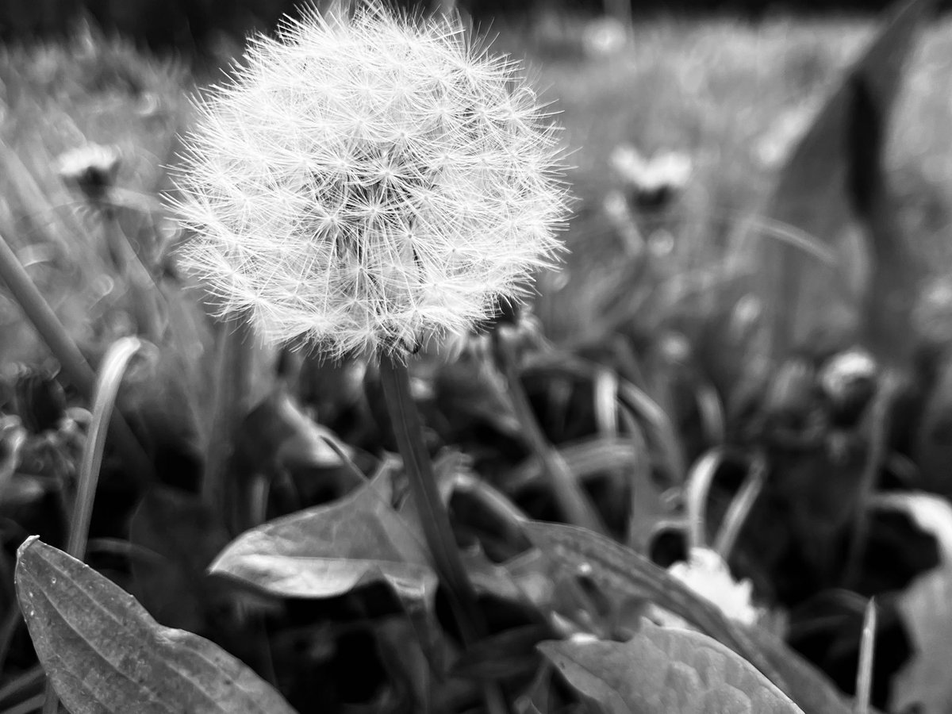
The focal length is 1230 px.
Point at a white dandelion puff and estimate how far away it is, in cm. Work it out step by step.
Position in the image: (370, 184)
Edge pixels: (175, 204), (558, 163)
Size in pixels = √((558 − 175)² + (204 − 163)²) = 385 px
Actual size ≈ 4.2 cm
Distance from the camera = focal length × actual size / size in pixels = 1230 × 4.2 / 385 = 13.4 cm
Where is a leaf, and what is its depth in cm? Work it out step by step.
Position in the image: (639, 582)
Edge pixels: (527, 523), (779, 677)
Size in pixels = √((779 − 527)² + (677 − 523)²) = 295 px
Actual size ≈ 3.4 cm
Distance from the camera = focal length × actual size / size in pixels = 1230 × 3.4 / 295 = 14.2 cm
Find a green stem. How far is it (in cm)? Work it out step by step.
Position in the image: (428, 495)
Edge pixels: (382, 355), (471, 641)
Size in pixels = √((471 − 382)² + (641 − 355)²) = 300 px
Actual size ≈ 3.5 cm
Distance from the camera = focal length × actual size / size in pixels = 1230 × 3.5 / 300 = 14.3 cm
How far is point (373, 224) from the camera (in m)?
0.13
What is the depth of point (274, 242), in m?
0.13
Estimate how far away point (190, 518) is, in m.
0.16
